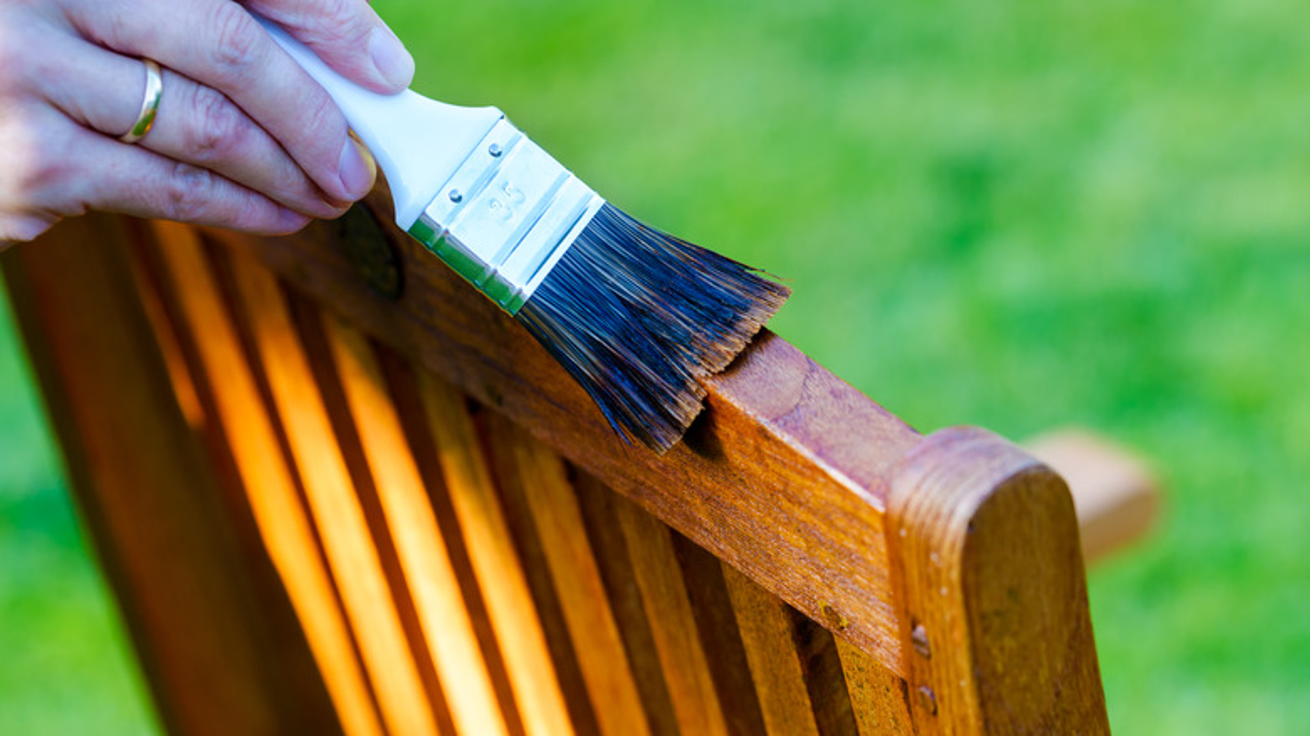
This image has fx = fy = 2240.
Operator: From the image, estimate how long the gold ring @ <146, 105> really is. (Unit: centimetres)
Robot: About 2 centimetres.
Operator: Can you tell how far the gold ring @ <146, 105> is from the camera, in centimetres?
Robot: About 56 centimetres.
